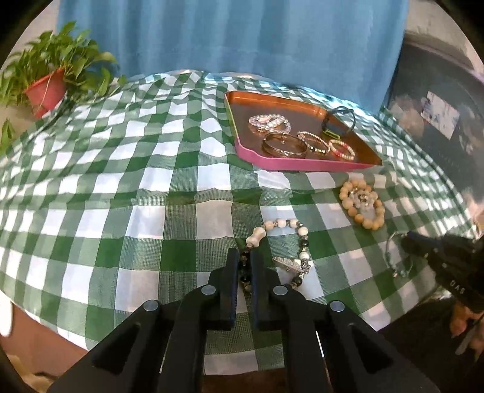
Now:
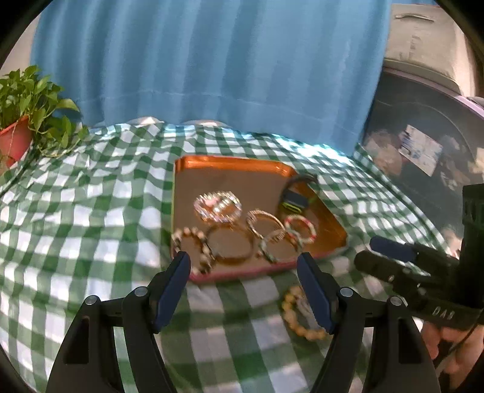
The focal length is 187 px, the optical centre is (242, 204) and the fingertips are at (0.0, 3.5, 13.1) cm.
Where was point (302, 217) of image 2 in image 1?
[342, 142]
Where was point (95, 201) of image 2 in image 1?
[150, 117]
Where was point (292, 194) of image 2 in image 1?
[331, 125]
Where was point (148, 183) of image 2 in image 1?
[204, 104]
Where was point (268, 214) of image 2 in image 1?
[313, 135]
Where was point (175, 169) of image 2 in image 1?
[226, 98]
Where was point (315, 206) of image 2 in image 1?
[351, 137]
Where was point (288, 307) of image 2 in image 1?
[345, 196]
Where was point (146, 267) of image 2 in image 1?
[211, 156]
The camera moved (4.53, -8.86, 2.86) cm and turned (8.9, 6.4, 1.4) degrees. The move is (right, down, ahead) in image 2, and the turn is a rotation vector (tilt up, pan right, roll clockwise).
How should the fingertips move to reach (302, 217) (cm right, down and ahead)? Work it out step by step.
Same point in image 1: (342, 142)
Lens distortion: too large to triangulate
Estimated depth ≈ 28.4 cm
Right of the camera ≈ 9.5 cm
Down from the camera ≈ 2.1 cm
From the fingertips = (right, down, depth) − fingertips = (9.5, 2.1, 28.4) − (0.0, 3.5, 13.1) = (9.5, -1.4, 15.3) cm
Between the fingers? no
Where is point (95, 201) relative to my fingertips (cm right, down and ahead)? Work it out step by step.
Same point in image 1: (150, 117)
Lens distortion: too large to triangulate
Estimated depth ≈ 21.6 cm
Right of the camera ≈ -22.2 cm
Down from the camera ≈ -0.4 cm
From the fingertips = (right, down, depth) − fingertips = (-22.2, -0.4, 21.6) − (0.0, 3.5, 13.1) = (-22.2, -3.9, 8.5) cm
Between the fingers? no
